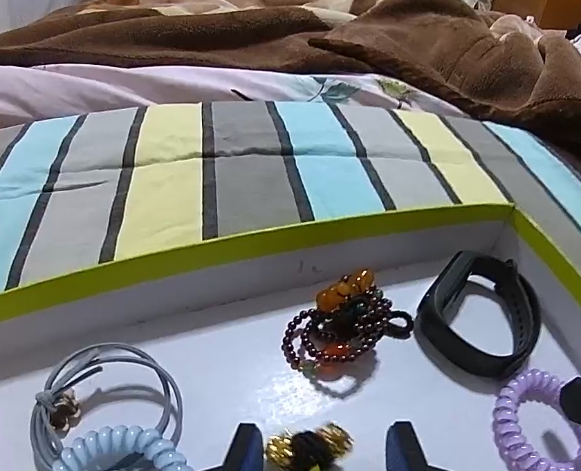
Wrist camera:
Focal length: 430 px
Along the viewing direction, how far away is the point at (525, 378)?
A) 27.7 cm B) 14.8 cm
B
distance from the point at (167, 35) to the point at (512, 295)?
A) 36.0 cm B) 60.6 cm C) 172.6 cm D) 102.3 cm
B
camera to the point at (220, 140) distance pls
A) 27.7 cm B) 52.9 cm
A
Given the point at (218, 23) and the point at (512, 295), return the one farther from the camera.
A) the point at (218, 23) B) the point at (512, 295)
A
